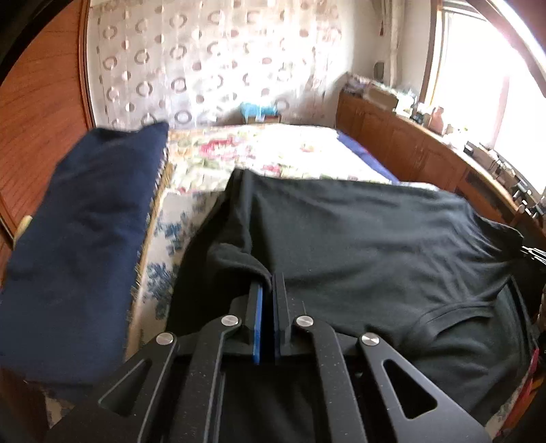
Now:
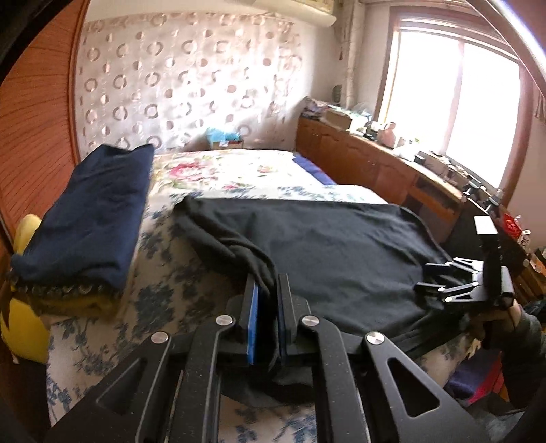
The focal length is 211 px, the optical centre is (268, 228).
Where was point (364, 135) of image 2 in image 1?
[411, 117]
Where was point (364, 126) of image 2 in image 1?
[411, 108]
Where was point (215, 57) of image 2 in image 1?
[246, 27]
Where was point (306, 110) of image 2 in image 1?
[347, 86]
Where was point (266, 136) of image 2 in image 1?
[305, 111]
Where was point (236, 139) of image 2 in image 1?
[273, 114]
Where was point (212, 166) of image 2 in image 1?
[248, 143]
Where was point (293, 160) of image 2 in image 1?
[338, 139]
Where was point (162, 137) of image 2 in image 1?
[192, 111]
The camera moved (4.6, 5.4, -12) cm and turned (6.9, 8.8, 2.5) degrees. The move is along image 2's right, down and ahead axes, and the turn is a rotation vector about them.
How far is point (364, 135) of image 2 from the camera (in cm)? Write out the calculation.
In image 1: (411, 117)
Lens distortion: too large to triangulate
Estimated depth: about 164.4 cm
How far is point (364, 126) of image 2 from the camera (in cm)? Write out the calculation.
In image 1: (411, 108)
Lens distortion: too large to triangulate
Estimated depth: about 168.1 cm
